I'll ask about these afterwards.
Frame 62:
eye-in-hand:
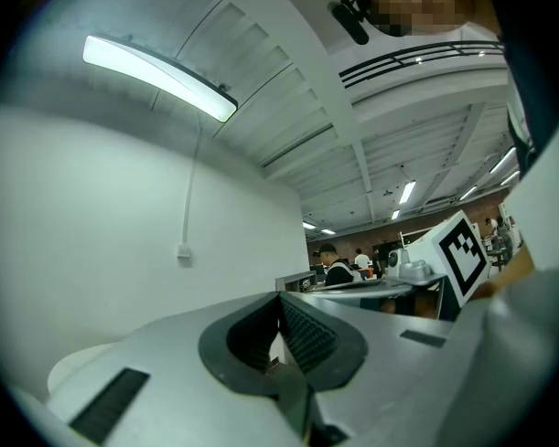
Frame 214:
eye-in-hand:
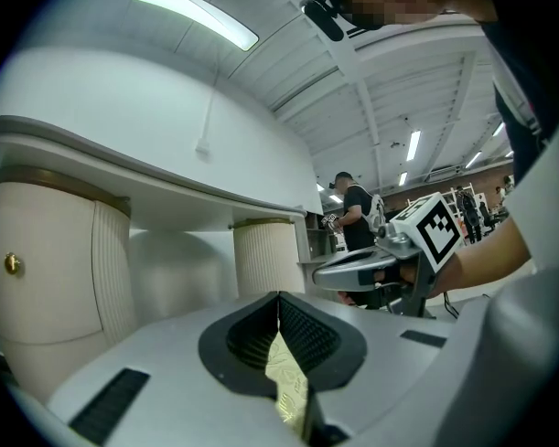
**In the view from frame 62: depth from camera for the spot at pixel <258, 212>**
Its depth is about 1.65 metres.

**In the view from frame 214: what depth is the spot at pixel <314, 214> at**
Around 1.69 metres.

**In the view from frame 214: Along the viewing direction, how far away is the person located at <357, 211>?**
Approximately 1.16 metres.

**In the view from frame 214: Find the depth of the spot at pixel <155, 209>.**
I'd estimate 0.30 metres.

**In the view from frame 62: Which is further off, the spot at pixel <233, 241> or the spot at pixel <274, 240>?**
The spot at pixel <274, 240> is further away.

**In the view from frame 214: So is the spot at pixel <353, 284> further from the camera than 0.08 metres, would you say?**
yep

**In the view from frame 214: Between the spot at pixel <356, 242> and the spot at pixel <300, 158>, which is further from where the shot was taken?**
The spot at pixel <300, 158> is farther.

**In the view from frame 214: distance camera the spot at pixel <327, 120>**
I'd estimate 2.02 metres.

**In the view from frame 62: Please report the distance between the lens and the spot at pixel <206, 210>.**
I'd say 1.12 metres.

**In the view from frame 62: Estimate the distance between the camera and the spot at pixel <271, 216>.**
It's roughly 1.83 metres from the lens.

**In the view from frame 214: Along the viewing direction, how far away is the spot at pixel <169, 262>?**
It's roughly 0.58 metres from the lens.

